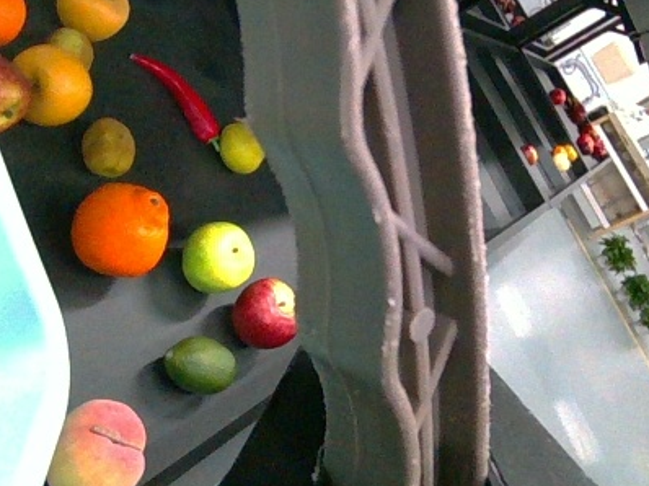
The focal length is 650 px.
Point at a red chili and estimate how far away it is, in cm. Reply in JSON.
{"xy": [180, 97], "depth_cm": 86.8}
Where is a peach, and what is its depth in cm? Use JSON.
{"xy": [97, 454], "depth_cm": 49.5}
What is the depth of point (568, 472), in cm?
6.5
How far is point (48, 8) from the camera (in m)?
0.758
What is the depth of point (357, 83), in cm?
6.0
